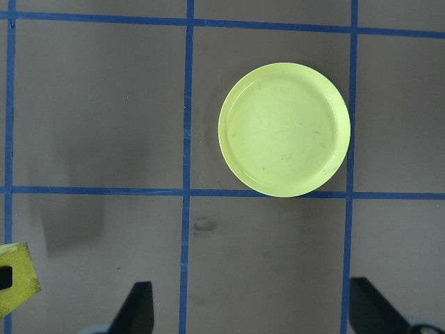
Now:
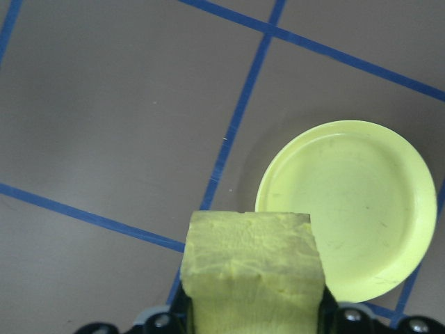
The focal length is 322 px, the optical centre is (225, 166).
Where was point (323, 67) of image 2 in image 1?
[237, 36]
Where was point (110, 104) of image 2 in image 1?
[98, 109]
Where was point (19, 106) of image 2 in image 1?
[37, 130]
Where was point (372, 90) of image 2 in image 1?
[276, 41]
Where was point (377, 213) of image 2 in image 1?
[308, 125]
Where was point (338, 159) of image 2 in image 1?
[268, 96]
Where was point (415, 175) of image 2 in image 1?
[325, 89]
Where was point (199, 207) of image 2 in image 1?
[183, 160]
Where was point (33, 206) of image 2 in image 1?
[68, 196]
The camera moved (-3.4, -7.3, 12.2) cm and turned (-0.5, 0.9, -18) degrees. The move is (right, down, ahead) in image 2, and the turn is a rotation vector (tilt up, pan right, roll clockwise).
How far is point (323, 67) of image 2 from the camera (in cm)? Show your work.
Match in image 1: (237, 36)
Lens distortion: small
Corrected for the turn = (237, 36) rotated by (0.5, -0.9, 18) degrees = (272, 42)
Parallax in x = 272 - 323 = -51 px
Pixels from centre = 272 - 225 = 47 px
Depth = (focal length * move right - pixels from centre * move ahead) / parallax = (322 * (-3.4) - 47 * 12.2) / (-51) = (-1094.8 - 573.4) / (-51) = -1668.2 / (-51) = 32.7 cm
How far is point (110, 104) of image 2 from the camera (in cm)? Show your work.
Match in image 1: (98, 109)
Lens distortion: small
Corrected for the turn = (98, 109) rotated by (0.5, -0.9, 18) degrees = (116, 68)
Parallax in y = 68 - 104 = -36 px
Pixels from centre = 68 - 166 = -98 px
Depth = (focal length * move down - pixels from centre * move ahead) / parallax = (322 * (-7.3) - (-98) * 12.2) / (-36) = (-2350.6 - (-1195.6)) / (-36) = -1155 / (-36) = 32.1 cm
